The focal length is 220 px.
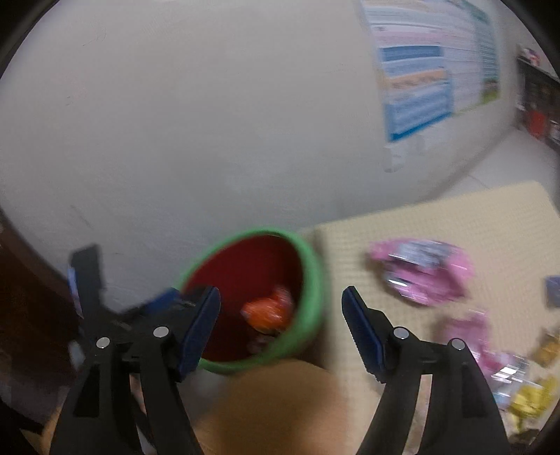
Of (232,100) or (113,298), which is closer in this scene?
(232,100)

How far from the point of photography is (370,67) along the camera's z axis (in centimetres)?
36.0

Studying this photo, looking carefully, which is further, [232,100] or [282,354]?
[232,100]

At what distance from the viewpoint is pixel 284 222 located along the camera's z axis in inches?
22.24

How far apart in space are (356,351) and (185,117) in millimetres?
450

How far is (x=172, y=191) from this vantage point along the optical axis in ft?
1.317

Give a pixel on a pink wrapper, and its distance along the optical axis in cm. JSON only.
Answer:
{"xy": [424, 270], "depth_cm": 20.2}

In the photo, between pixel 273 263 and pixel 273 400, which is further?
pixel 273 263

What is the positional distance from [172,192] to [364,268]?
0.387 meters

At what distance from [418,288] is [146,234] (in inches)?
20.78

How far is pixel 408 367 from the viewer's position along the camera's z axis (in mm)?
54

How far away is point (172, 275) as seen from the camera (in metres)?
0.536

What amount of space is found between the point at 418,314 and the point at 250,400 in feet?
0.683

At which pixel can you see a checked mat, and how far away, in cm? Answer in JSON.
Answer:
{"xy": [438, 217], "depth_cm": 27.5}

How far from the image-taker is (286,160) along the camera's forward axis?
45.5 cm

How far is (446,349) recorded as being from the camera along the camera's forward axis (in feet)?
0.198

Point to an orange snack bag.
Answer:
[270,312]

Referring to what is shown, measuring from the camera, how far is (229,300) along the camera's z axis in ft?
1.373

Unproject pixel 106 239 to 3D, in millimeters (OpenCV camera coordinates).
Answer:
(-419, 6, 395)

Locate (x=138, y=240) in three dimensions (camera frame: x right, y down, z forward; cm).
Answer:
(-33.8, 0.8, 43.4)
